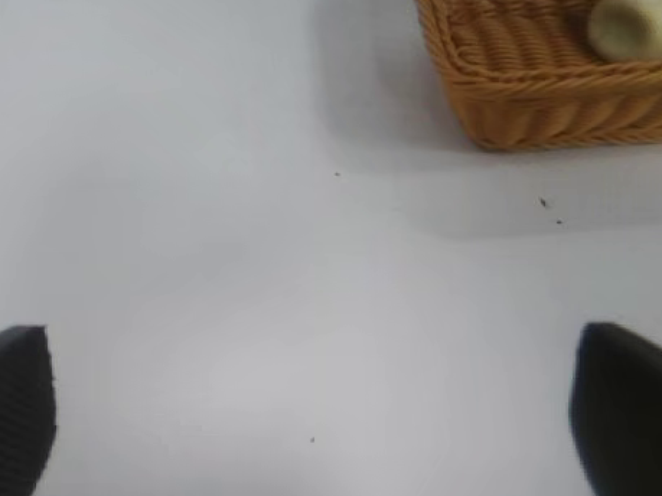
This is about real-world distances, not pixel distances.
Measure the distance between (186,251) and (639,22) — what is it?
29.3cm

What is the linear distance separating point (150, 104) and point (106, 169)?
0.194ft

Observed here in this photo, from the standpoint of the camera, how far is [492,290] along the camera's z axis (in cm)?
38.9

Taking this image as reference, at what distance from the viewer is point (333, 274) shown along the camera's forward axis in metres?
0.396

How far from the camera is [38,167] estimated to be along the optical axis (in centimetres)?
44.5

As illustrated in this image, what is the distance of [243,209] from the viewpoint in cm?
42.3

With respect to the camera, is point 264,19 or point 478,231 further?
point 264,19

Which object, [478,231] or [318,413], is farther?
[478,231]

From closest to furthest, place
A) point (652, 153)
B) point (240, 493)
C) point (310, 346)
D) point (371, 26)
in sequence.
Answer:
1. point (240, 493)
2. point (310, 346)
3. point (652, 153)
4. point (371, 26)

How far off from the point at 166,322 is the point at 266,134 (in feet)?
0.459

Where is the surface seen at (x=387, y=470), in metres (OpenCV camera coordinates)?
(0.025, 0.099, 0.336)

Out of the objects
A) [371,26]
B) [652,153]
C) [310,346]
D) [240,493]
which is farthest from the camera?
[371,26]

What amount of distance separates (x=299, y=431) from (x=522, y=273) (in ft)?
0.474

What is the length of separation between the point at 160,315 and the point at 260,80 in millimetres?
184

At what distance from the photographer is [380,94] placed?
47.8 cm

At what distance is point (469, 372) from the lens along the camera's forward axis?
0.363 m

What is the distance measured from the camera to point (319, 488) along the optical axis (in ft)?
1.088

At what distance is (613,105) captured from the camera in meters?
0.394

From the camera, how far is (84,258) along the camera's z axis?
40.4cm

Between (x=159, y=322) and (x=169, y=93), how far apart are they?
173mm

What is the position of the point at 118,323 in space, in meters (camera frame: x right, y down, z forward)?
(-0.108, 0.038, 0.380)

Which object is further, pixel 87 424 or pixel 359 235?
pixel 359 235

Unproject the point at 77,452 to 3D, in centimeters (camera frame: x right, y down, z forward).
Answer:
(-11.5, 9.3, 34.3)
